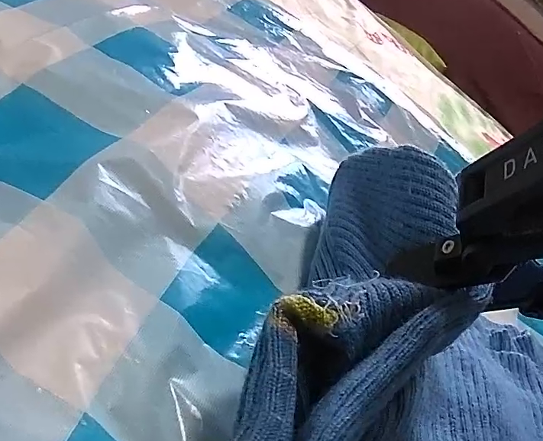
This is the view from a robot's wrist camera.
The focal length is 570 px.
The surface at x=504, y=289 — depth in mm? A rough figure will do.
~188 mm
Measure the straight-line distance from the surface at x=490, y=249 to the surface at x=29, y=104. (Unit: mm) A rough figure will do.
~188 mm
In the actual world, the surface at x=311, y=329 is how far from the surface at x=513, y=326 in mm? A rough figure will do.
~260 mm
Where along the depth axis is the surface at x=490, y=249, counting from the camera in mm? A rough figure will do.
~150 mm
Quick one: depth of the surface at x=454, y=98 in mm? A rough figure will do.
~969 mm
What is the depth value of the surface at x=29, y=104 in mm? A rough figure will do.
~225 mm
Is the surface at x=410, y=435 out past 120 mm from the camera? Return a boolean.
true
